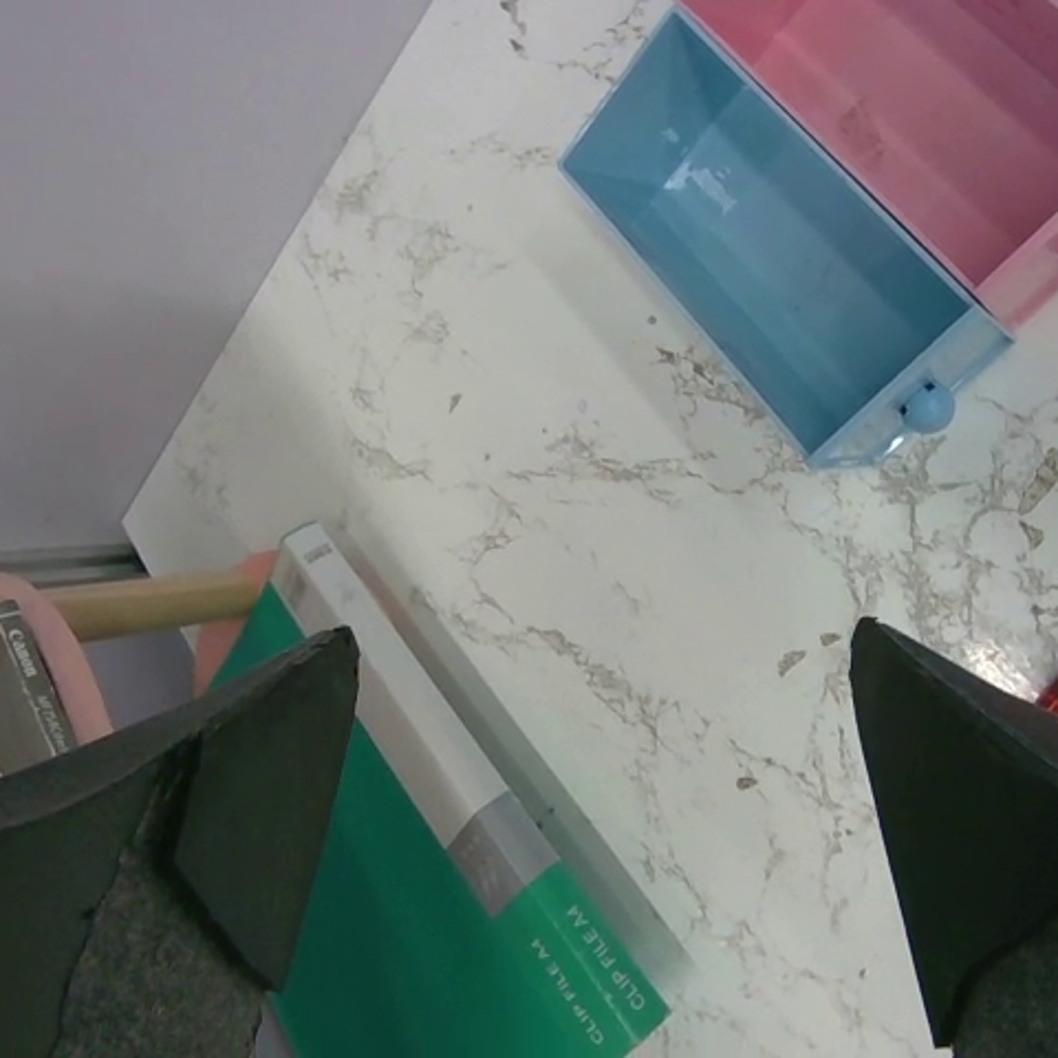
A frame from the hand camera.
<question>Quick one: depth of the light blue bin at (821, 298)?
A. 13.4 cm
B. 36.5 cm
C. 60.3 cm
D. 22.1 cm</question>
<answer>B. 36.5 cm</answer>
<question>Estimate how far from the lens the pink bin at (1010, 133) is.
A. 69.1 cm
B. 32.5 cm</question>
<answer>B. 32.5 cm</answer>
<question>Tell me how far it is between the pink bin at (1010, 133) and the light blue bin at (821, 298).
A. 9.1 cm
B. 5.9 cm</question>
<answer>A. 9.1 cm</answer>
